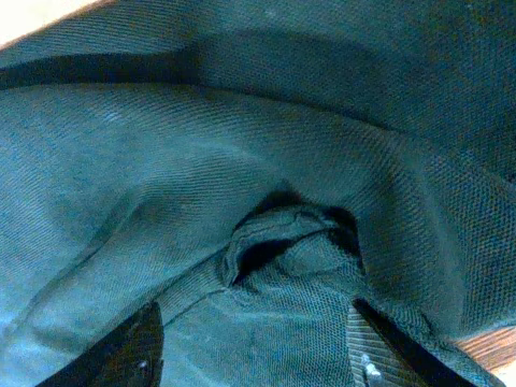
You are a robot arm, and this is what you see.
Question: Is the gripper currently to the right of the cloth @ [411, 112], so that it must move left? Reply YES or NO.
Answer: NO

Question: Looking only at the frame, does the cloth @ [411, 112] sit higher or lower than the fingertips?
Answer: In the frame, the cloth @ [411, 112] appears higher than the fingertips.

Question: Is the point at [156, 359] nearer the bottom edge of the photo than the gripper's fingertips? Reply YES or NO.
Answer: YES.

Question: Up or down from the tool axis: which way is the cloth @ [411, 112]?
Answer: You'd move up.

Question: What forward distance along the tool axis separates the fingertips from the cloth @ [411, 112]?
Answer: The cloth @ [411, 112] is 1.8 cm ahead.

